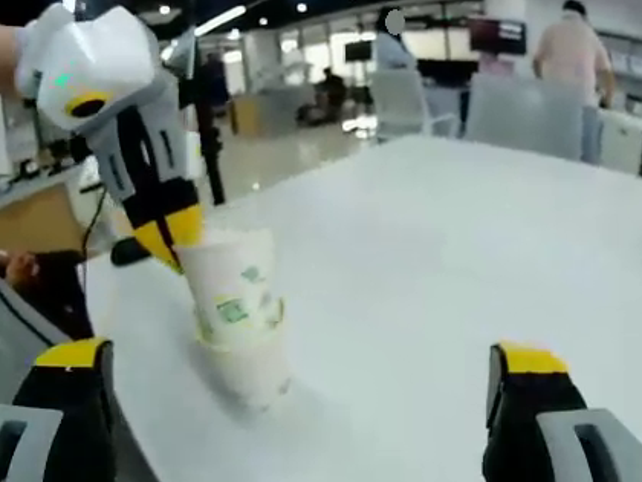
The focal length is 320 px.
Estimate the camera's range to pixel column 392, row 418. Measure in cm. 24.6
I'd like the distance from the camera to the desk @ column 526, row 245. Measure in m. 0.448
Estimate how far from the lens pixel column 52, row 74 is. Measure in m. 0.113
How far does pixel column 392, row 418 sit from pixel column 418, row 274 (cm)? 22.0
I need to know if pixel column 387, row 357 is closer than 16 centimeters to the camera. No
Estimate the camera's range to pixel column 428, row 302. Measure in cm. 37.4
